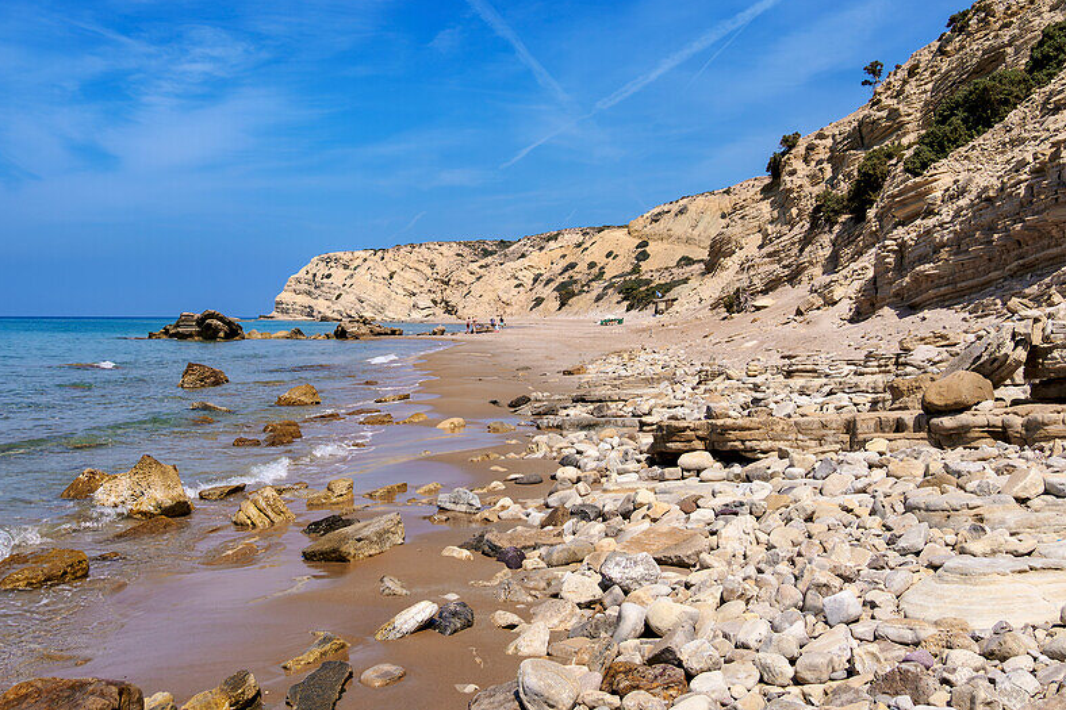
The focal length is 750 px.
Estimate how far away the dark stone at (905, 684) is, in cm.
367.6
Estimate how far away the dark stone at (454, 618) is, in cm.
595.7
